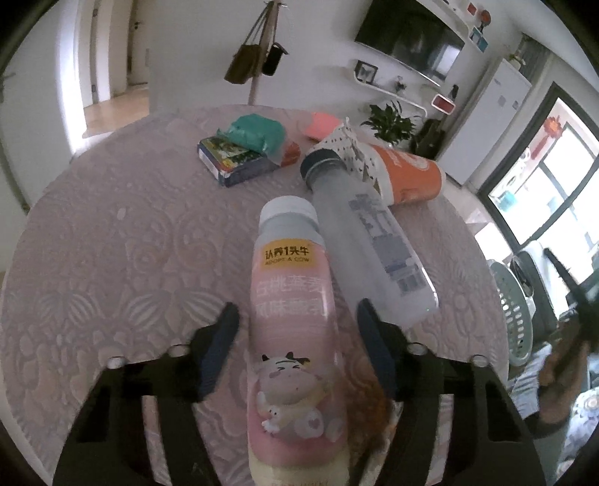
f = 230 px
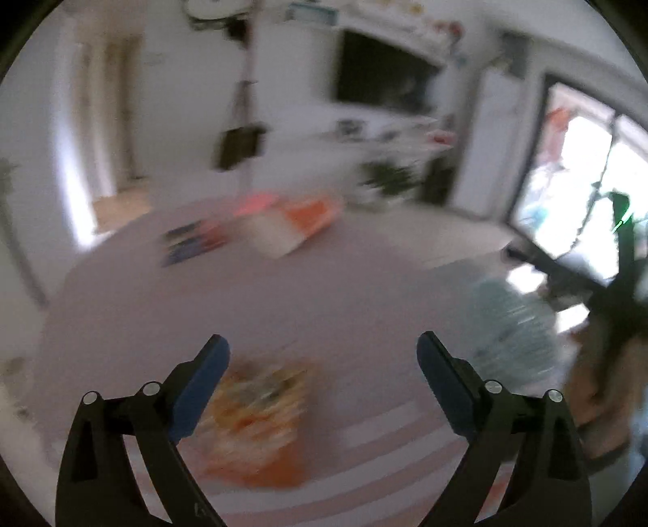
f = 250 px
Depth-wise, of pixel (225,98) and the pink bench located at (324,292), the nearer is the pink bench located at (324,292).
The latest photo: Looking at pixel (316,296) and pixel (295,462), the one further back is pixel (316,296).
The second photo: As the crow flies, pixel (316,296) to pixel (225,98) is 160.2cm.
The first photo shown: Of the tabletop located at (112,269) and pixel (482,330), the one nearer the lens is the tabletop located at (112,269).
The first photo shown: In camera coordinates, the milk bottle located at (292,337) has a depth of 9.2cm.
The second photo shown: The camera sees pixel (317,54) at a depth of 124.7cm.
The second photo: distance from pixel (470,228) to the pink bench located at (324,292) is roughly 243.4cm
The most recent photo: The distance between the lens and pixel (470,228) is 217.1cm.
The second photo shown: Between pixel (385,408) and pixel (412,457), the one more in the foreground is pixel (412,457).
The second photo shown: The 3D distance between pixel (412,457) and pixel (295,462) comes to 9.0cm.
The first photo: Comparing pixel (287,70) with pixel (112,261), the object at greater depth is pixel (287,70).
